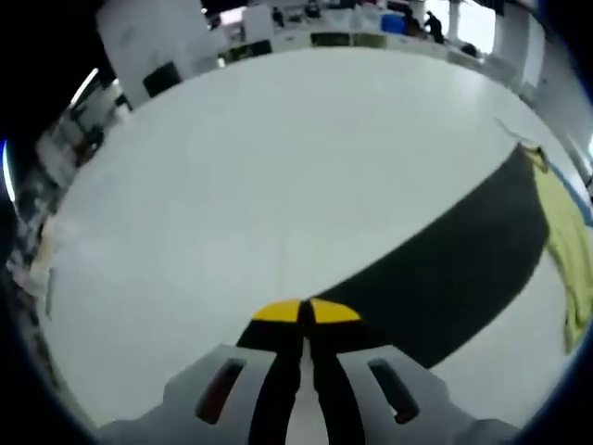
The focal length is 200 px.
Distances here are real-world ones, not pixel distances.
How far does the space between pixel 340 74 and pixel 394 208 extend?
344 mm

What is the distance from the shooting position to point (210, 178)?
7.86 inches

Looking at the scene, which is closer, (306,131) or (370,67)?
(306,131)

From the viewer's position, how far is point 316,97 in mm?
273

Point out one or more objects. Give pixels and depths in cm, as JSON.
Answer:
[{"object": "dark sleeve", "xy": [463, 269], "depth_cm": 11.3}]

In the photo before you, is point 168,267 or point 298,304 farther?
point 168,267

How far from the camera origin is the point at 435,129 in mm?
208

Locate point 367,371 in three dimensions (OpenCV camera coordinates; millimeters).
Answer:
(21, 51, 47)

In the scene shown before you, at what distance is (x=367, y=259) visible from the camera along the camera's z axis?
0.440 ft

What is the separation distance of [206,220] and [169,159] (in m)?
0.16

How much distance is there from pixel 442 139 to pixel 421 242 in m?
0.16

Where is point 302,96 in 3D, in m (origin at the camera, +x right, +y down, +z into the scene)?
(-0.003, -0.196, 0.279)

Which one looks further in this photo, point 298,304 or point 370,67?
point 370,67

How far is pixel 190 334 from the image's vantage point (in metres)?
0.12

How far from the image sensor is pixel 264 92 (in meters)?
0.31

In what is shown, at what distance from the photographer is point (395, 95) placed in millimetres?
266

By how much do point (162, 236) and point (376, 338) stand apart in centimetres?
20.6

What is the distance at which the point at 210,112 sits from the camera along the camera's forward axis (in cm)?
30.3
